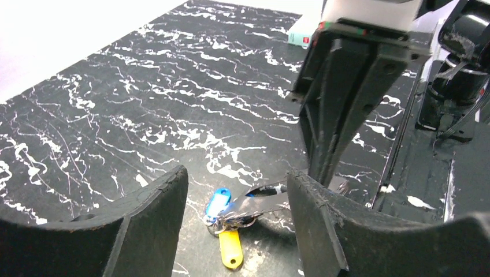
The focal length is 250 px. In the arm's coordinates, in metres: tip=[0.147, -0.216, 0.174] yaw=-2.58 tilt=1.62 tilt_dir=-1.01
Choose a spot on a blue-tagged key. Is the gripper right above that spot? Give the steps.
Blue-tagged key: at (218, 202)
Where the gripper would land: (249, 259)
Error right in the picture: about -0.036 m
Error up in the picture: about 0.069 m
Picture right, in the arm's axes = (cos(yaw), sin(yaw)) = (cos(-2.58), sin(-2.58)) = (-0.846, -0.533)
Picture up, in the arm's axes = (-sin(yaw), cos(yaw)) = (0.533, -0.846)
Move = error right * picture right + error up * picture up = -0.036 * (-0.846, -0.533) + 0.069 * (0.533, -0.846) = (0.067, -0.039) m
Target = tip + move = (0.147, -0.216) + (0.067, -0.039) = (0.214, -0.255) m
Length of the move = sqrt(0.067^2 + (-0.039)^2) = 0.078 m
Lined up (within 0.02 m)? 0.078 >= 0.02, so no
